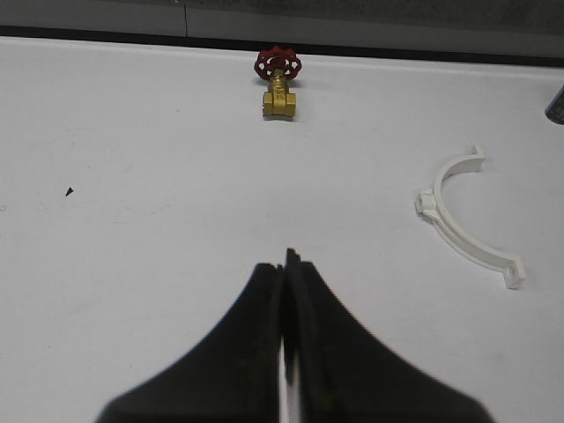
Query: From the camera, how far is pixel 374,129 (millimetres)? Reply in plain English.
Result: In this image, the depth of pixel 374,129 is roughly 471 millimeters.
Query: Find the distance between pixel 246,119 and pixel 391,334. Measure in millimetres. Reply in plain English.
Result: The straight-line distance between pixel 246,119 and pixel 391,334 is 259 millimeters.
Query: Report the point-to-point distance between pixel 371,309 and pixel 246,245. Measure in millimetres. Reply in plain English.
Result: Measured point to point, pixel 371,309 and pixel 246,245 are 113 millimeters apart.
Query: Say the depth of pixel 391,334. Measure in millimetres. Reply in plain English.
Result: The camera sees pixel 391,334 at a depth of 328 millimeters.
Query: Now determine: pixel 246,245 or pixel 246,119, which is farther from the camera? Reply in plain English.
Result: Ranking pixel 246,245 and pixel 246,119 by depth, the farther comes out as pixel 246,119.
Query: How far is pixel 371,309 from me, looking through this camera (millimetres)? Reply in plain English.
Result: The range from the camera to pixel 371,309 is 339 millimeters.
